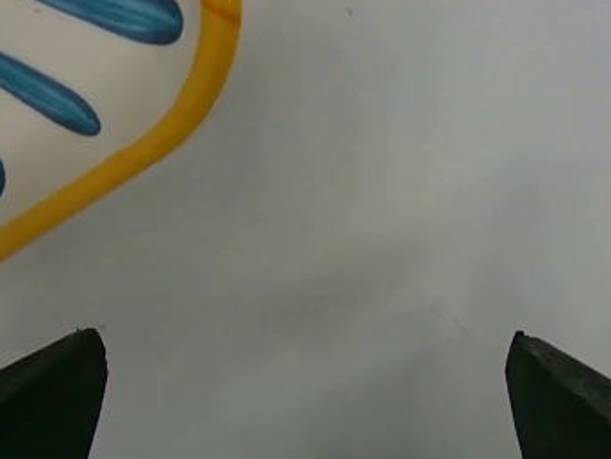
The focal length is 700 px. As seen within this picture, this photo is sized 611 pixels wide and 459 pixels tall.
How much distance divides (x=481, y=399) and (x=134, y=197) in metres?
0.113

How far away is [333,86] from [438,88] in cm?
2.5

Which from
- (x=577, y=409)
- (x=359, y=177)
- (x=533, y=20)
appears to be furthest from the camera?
(x=359, y=177)

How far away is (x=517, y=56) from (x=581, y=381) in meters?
0.080

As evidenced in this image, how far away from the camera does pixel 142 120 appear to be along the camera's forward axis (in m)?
0.178

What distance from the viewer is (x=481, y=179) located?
172mm

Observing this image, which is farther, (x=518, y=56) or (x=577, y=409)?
(x=518, y=56)

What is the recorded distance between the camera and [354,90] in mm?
168

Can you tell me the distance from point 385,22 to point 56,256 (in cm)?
11.1

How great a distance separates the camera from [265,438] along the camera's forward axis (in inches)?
8.57

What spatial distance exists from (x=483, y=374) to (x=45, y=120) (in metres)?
0.136

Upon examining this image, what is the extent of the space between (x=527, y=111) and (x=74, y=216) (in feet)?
0.398

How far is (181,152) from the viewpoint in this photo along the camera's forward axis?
0.181m

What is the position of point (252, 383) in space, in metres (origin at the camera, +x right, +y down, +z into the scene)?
(-0.016, 0.046, 0.209)

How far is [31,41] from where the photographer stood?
0.173 m

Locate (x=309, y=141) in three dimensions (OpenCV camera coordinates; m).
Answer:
(0.001, -0.022, 0.175)

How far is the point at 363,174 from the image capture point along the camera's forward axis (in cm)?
17.6

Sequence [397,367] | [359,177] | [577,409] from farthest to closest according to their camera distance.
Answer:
[397,367] > [359,177] > [577,409]

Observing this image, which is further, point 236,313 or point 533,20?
point 236,313

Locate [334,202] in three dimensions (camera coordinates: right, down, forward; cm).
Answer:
(0.8, -0.7, 18.1)

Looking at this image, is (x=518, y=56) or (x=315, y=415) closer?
(x=518, y=56)

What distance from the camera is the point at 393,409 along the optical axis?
0.206 metres

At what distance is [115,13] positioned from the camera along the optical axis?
0.549 feet
